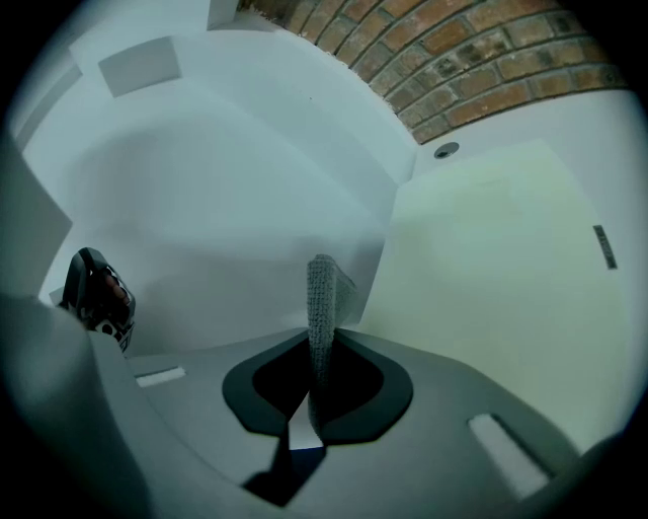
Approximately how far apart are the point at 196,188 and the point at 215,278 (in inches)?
8.13

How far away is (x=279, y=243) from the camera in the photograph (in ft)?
1.208

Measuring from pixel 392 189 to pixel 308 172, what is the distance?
0.749 feet

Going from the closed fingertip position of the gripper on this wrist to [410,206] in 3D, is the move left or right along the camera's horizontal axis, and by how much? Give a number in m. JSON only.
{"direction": "right", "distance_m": 0.136}

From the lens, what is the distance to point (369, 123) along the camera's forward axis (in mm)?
289

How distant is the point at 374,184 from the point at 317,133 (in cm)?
19.3

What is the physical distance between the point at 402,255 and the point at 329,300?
13.3 cm

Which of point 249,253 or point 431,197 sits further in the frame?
point 249,253

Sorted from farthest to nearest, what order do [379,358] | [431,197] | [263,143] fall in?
1. [263,143]
2. [431,197]
3. [379,358]

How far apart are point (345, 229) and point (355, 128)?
0.266m

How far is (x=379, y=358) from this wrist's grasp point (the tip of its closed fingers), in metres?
0.055

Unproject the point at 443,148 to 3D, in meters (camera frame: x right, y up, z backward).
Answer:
(0.296, 0.266, -0.274)

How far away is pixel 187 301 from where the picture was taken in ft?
0.927

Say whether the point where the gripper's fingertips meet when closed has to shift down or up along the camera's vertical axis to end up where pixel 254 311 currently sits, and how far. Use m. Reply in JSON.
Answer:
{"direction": "down", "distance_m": 0.085}

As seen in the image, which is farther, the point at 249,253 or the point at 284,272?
the point at 284,272

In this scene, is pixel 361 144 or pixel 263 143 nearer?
pixel 361 144

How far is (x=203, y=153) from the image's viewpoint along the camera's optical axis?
259mm

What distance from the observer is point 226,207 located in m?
0.300

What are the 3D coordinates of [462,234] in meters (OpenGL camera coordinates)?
(0.142, 0.022, -0.126)

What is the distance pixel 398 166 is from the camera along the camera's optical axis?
0.332 m

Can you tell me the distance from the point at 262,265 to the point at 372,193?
351 millimetres

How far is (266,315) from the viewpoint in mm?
359

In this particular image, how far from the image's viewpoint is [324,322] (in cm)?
8.6

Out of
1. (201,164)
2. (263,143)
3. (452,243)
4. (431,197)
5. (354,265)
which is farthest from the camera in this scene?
(354,265)

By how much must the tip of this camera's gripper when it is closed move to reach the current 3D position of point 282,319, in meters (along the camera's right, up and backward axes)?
(-0.102, -0.114, -0.270)

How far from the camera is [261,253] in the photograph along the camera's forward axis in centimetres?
34.9

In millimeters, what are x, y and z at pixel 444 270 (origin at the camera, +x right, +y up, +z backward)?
(119, -14, -128)
